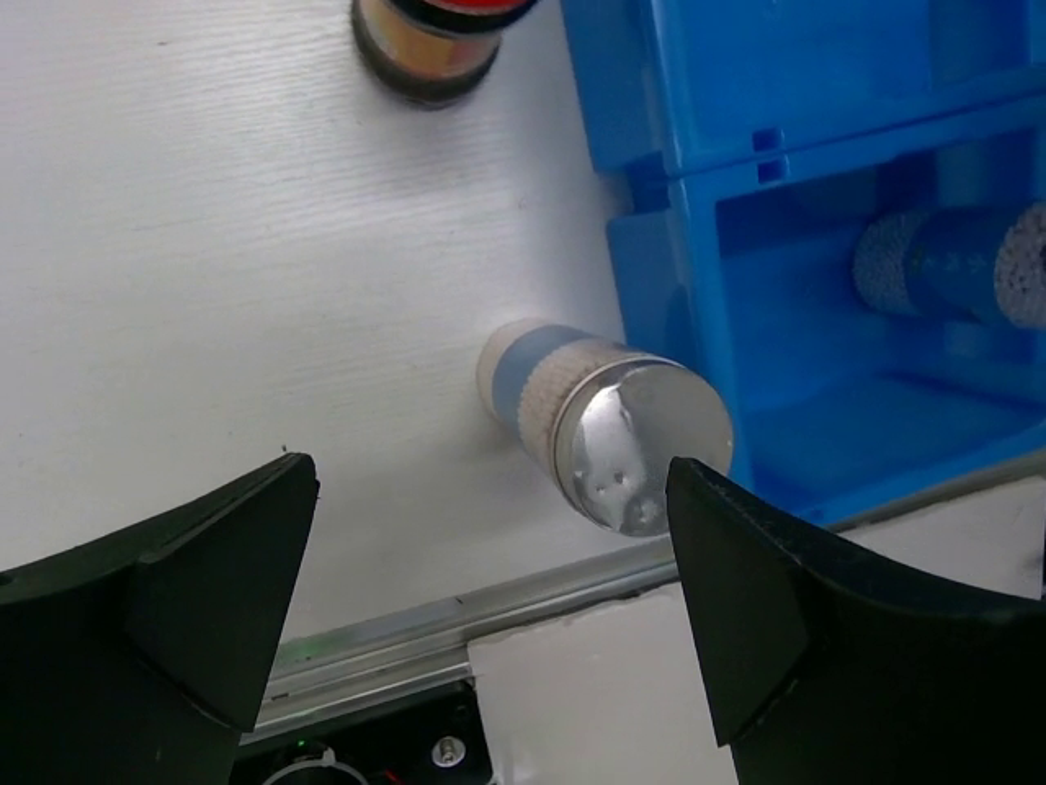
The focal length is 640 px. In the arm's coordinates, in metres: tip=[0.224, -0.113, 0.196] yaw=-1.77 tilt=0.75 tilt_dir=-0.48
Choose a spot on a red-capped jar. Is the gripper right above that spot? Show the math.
Red-capped jar: at (430, 49)
Spot straight below the gripper: (410, 371)
Gap right in the picture ≈ 0.002 m
Gap up in the picture ≈ 0.125 m
Picture right, in the arm's axes = (cos(yaw), sin(yaw)) = (cos(-1.77), sin(-1.77)) = (-0.198, -0.980)
Picture up, in the arm's axes = (-sin(yaw), cos(yaw)) = (0.980, -0.198)
Move = gap right × picture right + gap up × picture up = 0.002 × (-0.198, -0.980) + 0.125 × (0.980, -0.198) = (0.122, -0.027) m
New position = tip + move = (0.224, -0.113) + (0.122, -0.027) = (0.346, -0.140) m
Distance to move = √(0.122² + (-0.027)²) = 0.125 m
Lined up (within 0.02 m)? 0.125 ≥ 0.02, so no
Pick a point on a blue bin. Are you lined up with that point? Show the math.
Blue bin: at (862, 408)
Spot straight below the gripper: (410, 371)
Gap right in the picture ≈ 0.242 m
Gap up in the picture ≈ -0.023 m
Picture right, in the arm's axes = (cos(yaw), sin(yaw)) = (cos(-1.77), sin(-1.77)) = (-0.198, -0.980)
Picture up, in the arm's axes = (-sin(yaw), cos(yaw)) = (0.980, -0.198)
Move = gap right × picture right + gap up × picture up = 0.242 × (-0.198, -0.980) + (-0.023) × (0.980, -0.198) = (-0.070, -0.233) m
New position = tip + move = (0.224, -0.113) + (-0.070, -0.233) = (0.154, -0.346) m
Distance to move = √((-0.070)² + (-0.233)²) = 0.243 m
Lined up (within 0.02 m)? 0.243 ≥ 0.02, so no
